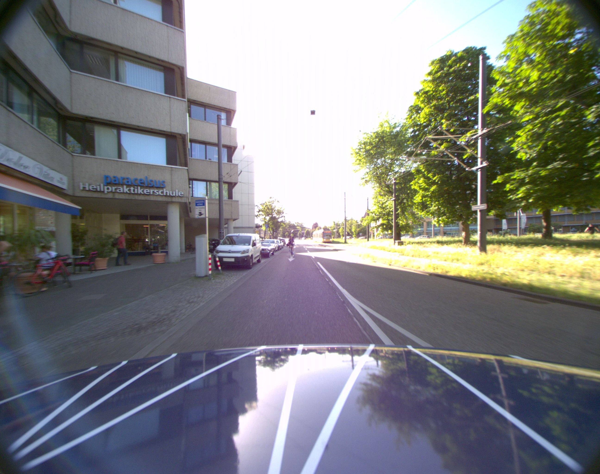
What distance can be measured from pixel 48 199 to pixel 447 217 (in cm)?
2205

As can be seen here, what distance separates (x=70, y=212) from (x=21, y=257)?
8.88ft

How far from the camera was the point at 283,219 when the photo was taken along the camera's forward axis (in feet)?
197

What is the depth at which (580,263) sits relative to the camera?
774 centimetres

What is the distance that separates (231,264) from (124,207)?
8682mm

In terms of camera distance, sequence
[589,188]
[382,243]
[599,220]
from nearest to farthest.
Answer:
[589,188] < [382,243] < [599,220]

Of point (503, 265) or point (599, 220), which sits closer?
point (503, 265)

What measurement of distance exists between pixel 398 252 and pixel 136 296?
1844cm

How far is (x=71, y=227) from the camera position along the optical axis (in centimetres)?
1057

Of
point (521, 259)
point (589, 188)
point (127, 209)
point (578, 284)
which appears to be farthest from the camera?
point (127, 209)

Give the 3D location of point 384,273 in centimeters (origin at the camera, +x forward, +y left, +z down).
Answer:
(940, -370, 151)

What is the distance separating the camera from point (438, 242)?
22.6 meters

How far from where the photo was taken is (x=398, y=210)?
24406mm

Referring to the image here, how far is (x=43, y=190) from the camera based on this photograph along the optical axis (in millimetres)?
8382

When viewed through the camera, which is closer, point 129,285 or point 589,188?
point 129,285

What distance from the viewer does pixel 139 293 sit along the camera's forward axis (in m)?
6.36

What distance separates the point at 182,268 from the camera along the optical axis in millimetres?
10843

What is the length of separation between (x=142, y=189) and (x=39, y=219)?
416 cm

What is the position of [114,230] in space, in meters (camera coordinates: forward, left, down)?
(16.73, 14.86, -0.71)

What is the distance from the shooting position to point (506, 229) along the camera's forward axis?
6102cm

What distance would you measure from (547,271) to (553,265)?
52 cm

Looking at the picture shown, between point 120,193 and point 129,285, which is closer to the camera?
point 129,285

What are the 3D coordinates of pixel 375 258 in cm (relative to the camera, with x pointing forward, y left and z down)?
(1354, -479, 120)
